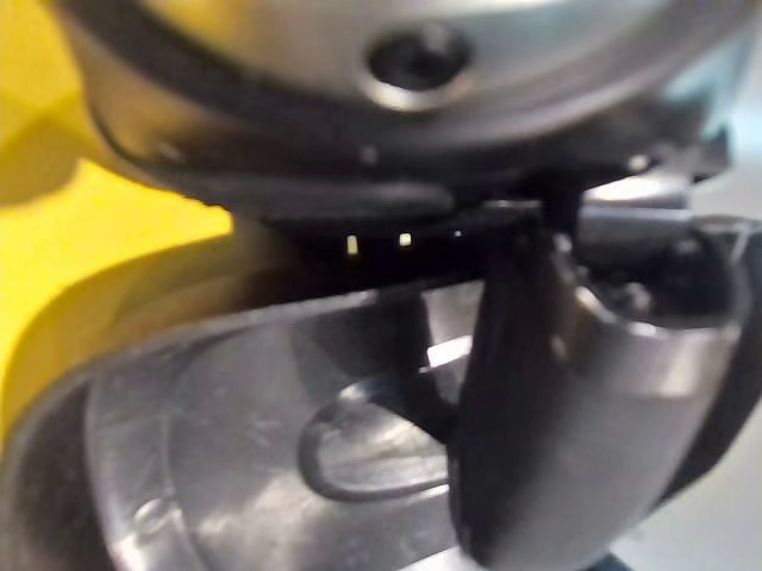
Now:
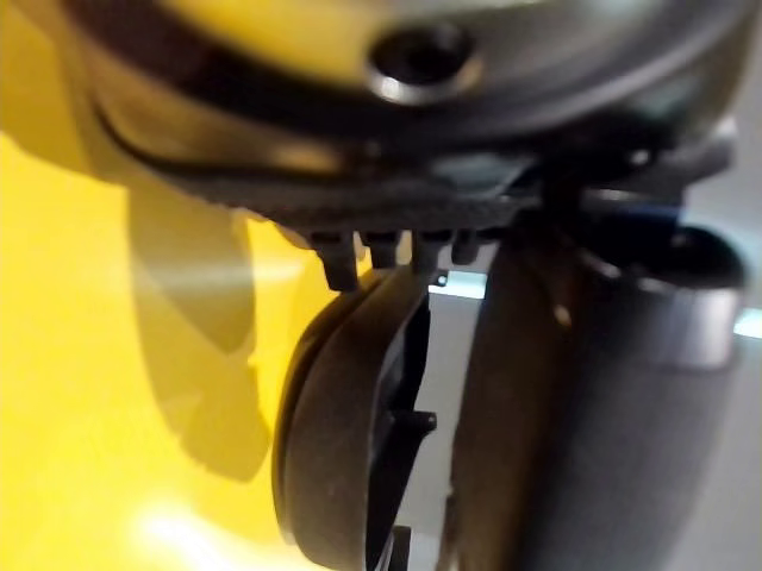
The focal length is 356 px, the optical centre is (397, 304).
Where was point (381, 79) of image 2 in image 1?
moved
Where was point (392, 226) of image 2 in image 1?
on the gripper
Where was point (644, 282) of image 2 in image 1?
on the gripper
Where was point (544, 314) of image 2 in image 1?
on the gripper
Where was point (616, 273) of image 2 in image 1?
on the gripper
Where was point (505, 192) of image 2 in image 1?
on the gripper
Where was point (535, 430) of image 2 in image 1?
on the gripper
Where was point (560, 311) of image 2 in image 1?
on the gripper
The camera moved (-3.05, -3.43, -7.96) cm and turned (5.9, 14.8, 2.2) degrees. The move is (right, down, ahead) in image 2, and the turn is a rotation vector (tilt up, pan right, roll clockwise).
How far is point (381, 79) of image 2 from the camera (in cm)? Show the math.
In image 1: it moved, so can't triangulate
Depth by eye ≈ 4.3 cm
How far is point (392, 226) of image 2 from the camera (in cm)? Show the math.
In image 1: it moves with the camera, so can't triangulate
Depth by eye ≈ 7.2 cm
